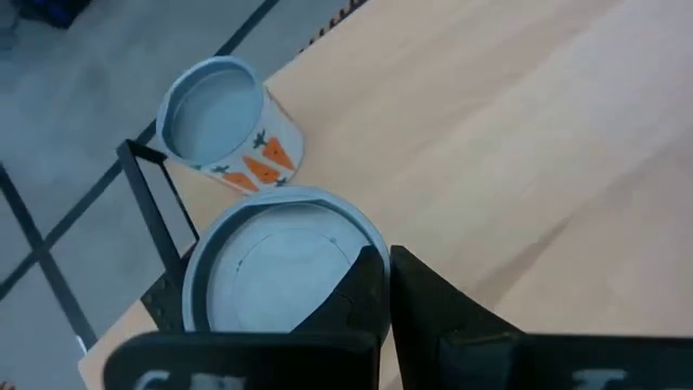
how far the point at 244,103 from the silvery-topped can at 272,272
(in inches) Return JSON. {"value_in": 4}
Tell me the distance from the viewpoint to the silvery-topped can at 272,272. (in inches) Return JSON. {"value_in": 5}
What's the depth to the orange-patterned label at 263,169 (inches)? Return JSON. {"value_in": 8}
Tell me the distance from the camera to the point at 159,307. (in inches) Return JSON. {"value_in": 15}
